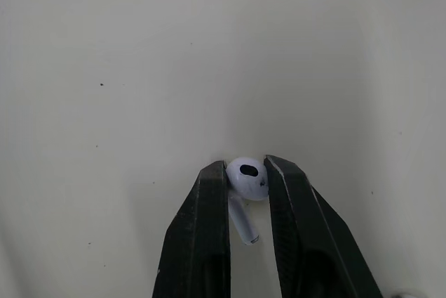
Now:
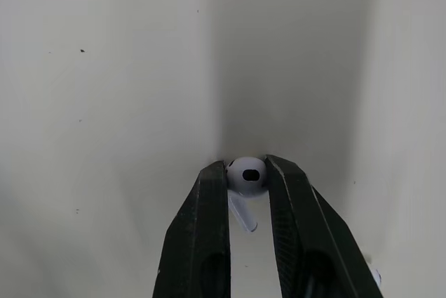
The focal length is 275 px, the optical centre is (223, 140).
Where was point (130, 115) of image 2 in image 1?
[133, 116]
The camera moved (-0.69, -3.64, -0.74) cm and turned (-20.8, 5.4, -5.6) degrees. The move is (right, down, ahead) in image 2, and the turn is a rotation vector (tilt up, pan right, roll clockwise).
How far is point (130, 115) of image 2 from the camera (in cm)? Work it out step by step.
Same point in image 1: (133, 116)
Lens distortion: small
With the camera's turn undone = (133, 116) rotated by (20.8, -5.4, 5.6) degrees = (99, -8)
Shift in y = -8 - 115 = -123 px
Pixels from centre = -8 - 140 = -148 px
Depth = (focal length × move down - pixels from centre × move ahead) / shift = (275 × (-3.64) - (-148) × (-0.74)) / (-123) = (-1001 - 109.52) / (-123) = -1110.52 / (-123) = 9.0 cm
